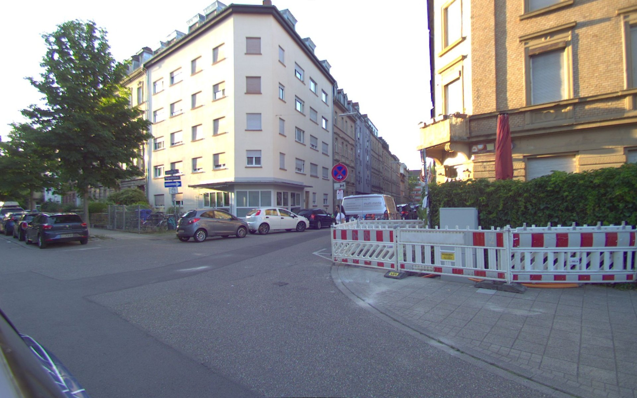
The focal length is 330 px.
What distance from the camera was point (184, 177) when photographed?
30014 mm

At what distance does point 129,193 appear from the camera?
3165cm

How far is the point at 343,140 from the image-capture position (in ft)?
147

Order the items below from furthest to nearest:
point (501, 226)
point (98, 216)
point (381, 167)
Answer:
point (381, 167) → point (98, 216) → point (501, 226)

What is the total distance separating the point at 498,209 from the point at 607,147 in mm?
7559

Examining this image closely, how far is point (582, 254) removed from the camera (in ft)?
18.9

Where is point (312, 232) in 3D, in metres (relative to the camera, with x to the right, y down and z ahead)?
(-0.04, 2.06, 20.28)

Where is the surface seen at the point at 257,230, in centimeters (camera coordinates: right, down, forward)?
(-307, 173, 1825)

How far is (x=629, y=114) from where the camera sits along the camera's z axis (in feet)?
35.4

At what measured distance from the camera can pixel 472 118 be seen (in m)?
14.0

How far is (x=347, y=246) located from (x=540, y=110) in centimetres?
972

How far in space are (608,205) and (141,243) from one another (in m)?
16.6

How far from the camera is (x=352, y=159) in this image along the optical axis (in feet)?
164

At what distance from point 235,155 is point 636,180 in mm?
22814

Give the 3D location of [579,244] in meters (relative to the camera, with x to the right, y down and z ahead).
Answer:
(4.63, 0.80, 5.76)

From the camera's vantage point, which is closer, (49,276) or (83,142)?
(49,276)

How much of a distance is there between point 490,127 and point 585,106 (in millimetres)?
3038

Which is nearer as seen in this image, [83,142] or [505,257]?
[505,257]

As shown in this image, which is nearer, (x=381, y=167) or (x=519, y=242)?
(x=519, y=242)

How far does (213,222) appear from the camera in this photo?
50.6 ft

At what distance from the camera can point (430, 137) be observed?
598 inches

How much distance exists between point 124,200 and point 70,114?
1770cm

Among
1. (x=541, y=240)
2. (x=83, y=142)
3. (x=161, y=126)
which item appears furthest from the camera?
(x=161, y=126)
